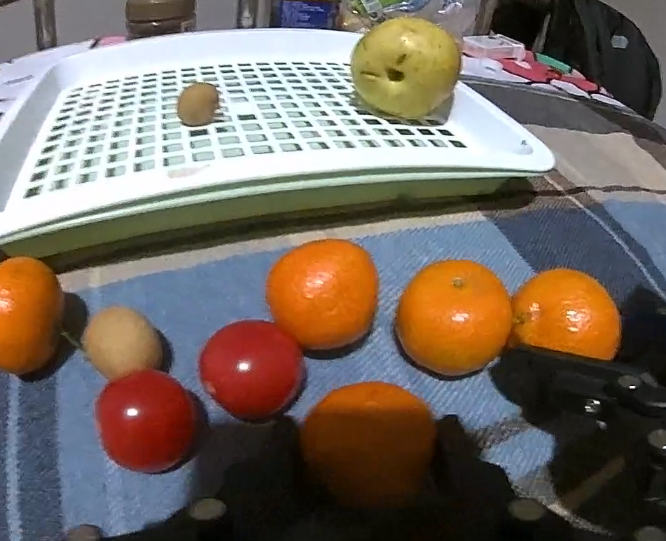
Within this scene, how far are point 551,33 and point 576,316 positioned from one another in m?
0.780

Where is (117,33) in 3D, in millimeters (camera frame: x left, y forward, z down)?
(294, 467, -326)

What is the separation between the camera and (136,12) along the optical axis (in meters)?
0.322

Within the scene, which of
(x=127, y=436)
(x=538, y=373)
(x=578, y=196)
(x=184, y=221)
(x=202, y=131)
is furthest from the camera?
(x=578, y=196)

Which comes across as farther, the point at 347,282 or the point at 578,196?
the point at 578,196

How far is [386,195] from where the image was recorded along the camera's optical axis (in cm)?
20.1

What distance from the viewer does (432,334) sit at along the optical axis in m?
0.131

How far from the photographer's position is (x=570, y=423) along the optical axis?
0.136 m

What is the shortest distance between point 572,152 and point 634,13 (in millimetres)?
1909

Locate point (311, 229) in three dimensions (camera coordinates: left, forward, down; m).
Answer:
(0.010, 0.195, -0.019)

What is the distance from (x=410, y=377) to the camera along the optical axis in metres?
0.145

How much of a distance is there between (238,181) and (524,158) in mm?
148

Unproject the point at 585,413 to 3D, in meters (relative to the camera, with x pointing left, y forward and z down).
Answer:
(-0.075, 0.106, 0.041)

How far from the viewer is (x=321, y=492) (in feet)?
0.340

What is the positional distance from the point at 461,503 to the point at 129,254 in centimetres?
15.9

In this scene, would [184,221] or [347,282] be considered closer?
[347,282]

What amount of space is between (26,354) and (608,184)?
0.377 metres

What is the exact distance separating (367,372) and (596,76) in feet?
2.579

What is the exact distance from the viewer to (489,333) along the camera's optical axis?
130 millimetres

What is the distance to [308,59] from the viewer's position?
1.158 ft

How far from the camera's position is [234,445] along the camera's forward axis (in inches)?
4.71

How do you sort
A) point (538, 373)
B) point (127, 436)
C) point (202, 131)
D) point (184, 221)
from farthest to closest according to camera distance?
point (202, 131) → point (184, 221) → point (538, 373) → point (127, 436)
